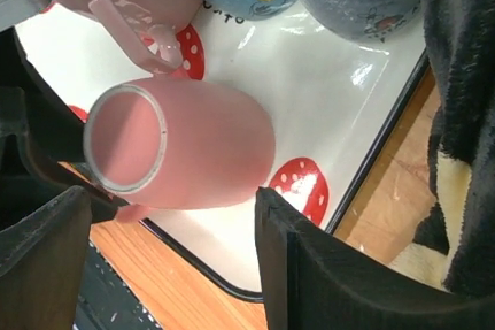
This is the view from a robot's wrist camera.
Is a small leftward camera yaw a good way to centre the handle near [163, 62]?
A) yes
B) no
-> A)
Which vertical edge of the picture, left or right, is furthest from the handle?
A) right
B) left
-> A)
